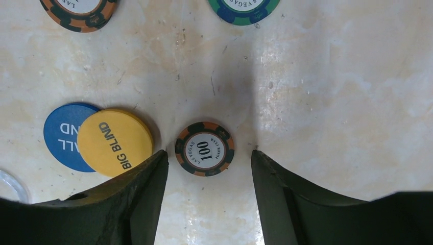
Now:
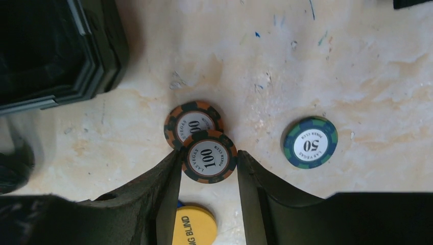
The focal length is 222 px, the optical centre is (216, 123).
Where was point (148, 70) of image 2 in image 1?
out of view
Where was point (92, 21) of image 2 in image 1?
out of view
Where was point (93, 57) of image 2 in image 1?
out of view
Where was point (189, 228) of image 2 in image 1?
[114, 140]
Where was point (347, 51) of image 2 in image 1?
out of view
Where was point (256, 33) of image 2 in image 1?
out of view
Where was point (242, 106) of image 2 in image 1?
out of view
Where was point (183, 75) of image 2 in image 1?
out of view
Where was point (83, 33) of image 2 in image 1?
out of view
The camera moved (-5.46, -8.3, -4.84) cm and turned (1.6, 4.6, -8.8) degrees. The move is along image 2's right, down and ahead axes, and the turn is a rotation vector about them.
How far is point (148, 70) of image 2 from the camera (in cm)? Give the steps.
Same point in image 1: out of view, so can't triangulate
Estimated depth ≈ 14.8 cm
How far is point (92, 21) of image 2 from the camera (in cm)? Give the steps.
Same point in image 1: out of view, so can't triangulate
Estimated depth ≈ 9.5 cm
